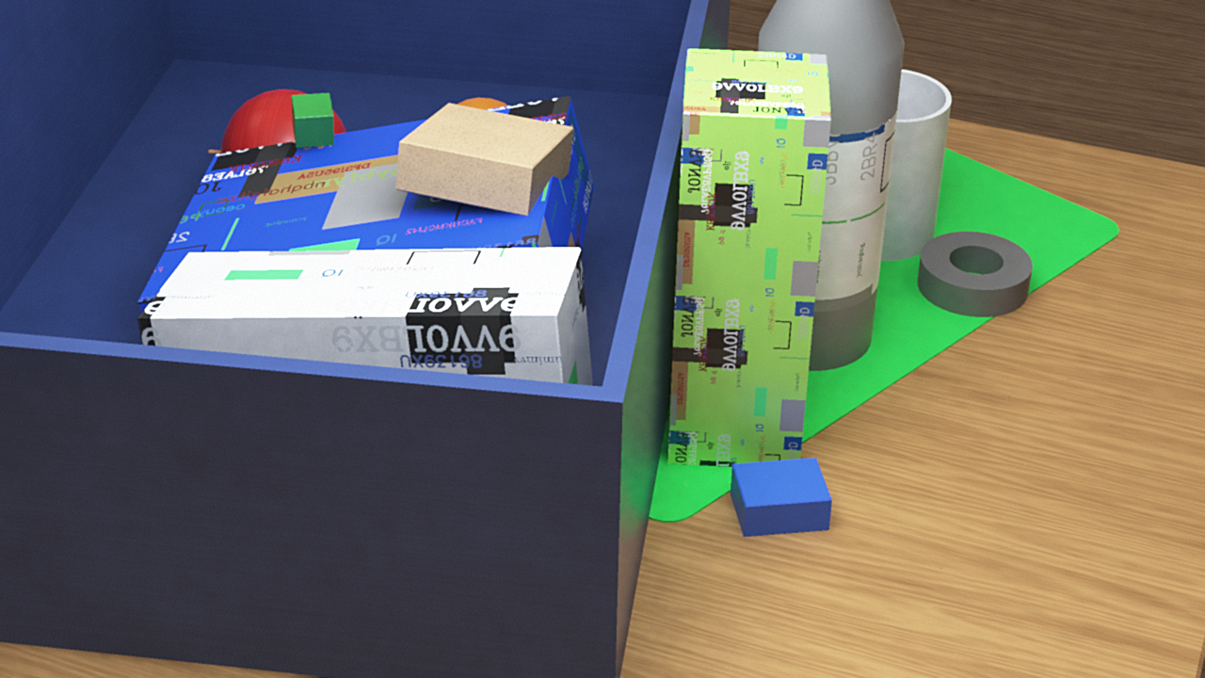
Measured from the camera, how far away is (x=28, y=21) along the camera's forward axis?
1166mm

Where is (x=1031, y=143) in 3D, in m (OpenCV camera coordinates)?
(0.288, -0.131, 1.358)

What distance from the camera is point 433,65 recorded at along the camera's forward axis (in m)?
1.408

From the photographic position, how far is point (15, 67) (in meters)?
1.153

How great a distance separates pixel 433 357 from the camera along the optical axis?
2.932 feet

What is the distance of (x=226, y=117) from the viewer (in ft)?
4.468

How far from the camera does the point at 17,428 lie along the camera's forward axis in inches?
34.06

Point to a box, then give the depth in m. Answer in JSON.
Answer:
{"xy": [747, 253], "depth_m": 0.983}

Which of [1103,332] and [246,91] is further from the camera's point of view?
[246,91]

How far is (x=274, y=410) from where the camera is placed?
2.758 feet

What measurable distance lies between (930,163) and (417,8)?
0.391m

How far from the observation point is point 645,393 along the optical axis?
92.7 cm

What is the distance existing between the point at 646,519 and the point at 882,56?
265 mm

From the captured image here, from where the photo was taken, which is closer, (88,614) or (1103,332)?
(88,614)

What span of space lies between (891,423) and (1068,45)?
2406mm

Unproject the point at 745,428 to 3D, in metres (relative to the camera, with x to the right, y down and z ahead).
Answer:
(0.074, 0.046, 1.042)

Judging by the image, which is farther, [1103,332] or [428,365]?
[1103,332]

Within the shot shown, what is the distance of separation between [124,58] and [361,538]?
1.873 ft
